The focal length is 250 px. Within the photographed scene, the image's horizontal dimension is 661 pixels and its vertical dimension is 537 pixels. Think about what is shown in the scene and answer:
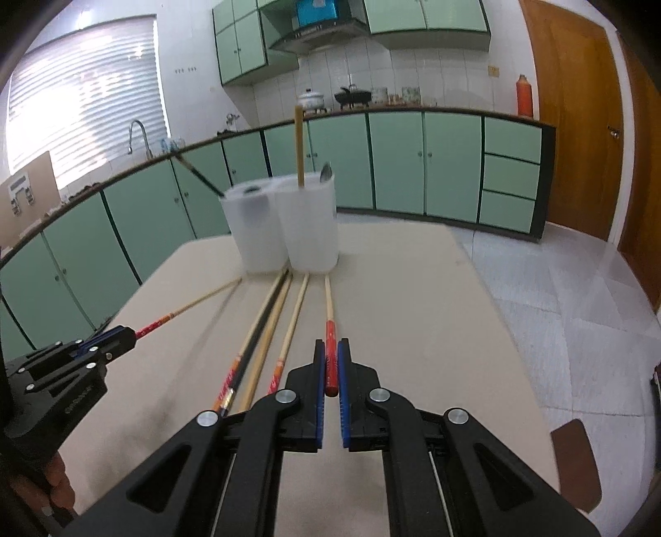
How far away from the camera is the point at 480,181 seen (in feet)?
4.082

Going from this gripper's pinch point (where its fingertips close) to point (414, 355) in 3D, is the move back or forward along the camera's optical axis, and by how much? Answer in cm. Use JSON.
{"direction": "forward", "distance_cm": 8.3}

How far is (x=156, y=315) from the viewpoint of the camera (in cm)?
30.9

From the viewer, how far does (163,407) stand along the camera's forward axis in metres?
0.185

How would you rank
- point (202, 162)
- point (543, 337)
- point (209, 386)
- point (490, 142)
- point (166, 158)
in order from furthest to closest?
point (202, 162) > point (166, 158) > point (490, 142) > point (543, 337) > point (209, 386)

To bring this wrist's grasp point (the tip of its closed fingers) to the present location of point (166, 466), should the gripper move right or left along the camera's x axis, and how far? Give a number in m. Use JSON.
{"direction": "left", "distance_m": 0.045}

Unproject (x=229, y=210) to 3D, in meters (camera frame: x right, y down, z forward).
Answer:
(-0.130, -0.091, 0.299)

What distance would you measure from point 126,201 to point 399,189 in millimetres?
1707

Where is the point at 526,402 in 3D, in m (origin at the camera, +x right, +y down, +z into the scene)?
(0.162, 0.100, 0.145)

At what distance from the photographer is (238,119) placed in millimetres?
2047

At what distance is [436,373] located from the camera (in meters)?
0.192

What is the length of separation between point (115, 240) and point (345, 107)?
182.1cm

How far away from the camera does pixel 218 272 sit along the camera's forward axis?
382 millimetres

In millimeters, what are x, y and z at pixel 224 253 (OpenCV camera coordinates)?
(-196, -52, 438)

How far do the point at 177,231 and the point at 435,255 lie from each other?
1553 millimetres

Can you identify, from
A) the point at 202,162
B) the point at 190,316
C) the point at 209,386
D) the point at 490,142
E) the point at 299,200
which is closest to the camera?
the point at 209,386

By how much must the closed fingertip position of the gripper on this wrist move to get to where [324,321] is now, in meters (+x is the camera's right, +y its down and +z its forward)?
(-0.007, 0.006, 0.135)

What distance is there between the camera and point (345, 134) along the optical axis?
4.948 ft

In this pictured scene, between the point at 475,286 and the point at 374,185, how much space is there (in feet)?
5.023

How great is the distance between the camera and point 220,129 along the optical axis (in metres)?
1.953

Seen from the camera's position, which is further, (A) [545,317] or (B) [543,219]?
(B) [543,219]

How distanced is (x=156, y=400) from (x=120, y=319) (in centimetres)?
21.7

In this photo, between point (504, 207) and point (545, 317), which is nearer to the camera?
point (545, 317)

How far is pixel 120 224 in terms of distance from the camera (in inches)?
41.00

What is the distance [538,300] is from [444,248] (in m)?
0.935

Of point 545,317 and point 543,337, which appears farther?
point 545,317

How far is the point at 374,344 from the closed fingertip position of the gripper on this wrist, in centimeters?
11.0
